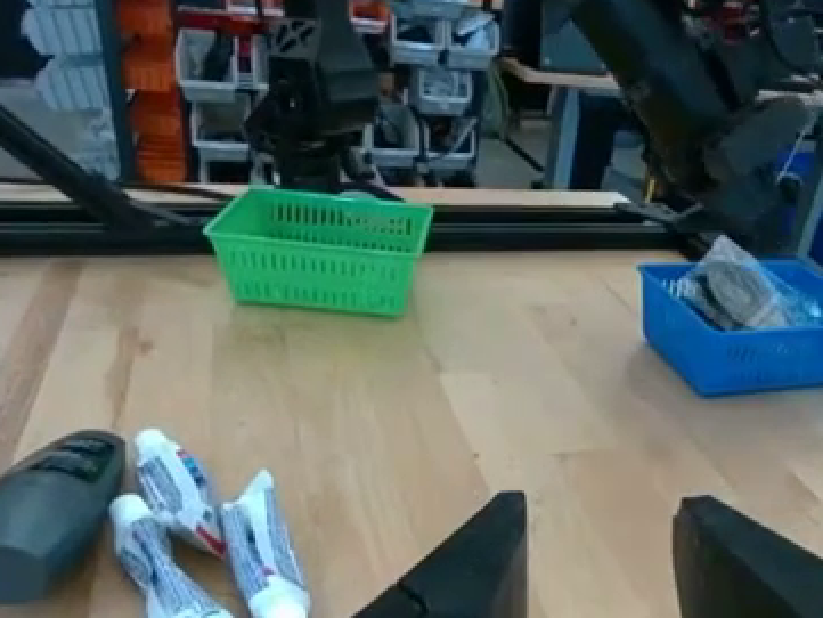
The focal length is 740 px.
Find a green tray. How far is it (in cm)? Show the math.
Position in the image: (318, 251)
Edges: (209, 241), (416, 260)
Size in the image = √((416 − 209)² + (260 − 241)²) = 208 px
Physical size ≈ 14.0 cm
Depth = focal length × physical size ÷ size in the image = 740 × 14.0 ÷ 208 = 49.8 cm
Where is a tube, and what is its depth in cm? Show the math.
Position in the image: (256, 530)
Edges: (236, 578), (297, 559)
Size in the image = √((297 − 236)² + (578 − 559)²) = 64 px
Physical size ≈ 2.6 cm
Depth = focal length × physical size ÷ size in the image = 740 × 2.6 ÷ 64 = 30.1 cm
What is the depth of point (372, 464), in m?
0.401
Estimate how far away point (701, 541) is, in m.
0.091
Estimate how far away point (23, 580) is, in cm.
27.9
